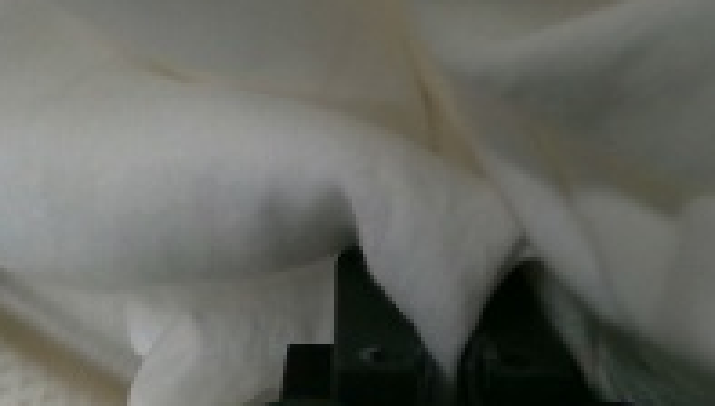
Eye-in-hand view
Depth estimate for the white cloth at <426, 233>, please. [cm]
Approximately 9.5 centimeters.
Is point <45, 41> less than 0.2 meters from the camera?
Yes.
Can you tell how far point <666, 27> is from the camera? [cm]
Around 12.3 centimeters.
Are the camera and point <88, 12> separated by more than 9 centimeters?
Yes.
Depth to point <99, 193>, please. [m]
Close to 0.106 meters.
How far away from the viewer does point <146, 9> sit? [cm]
14.7 centimeters from the camera.
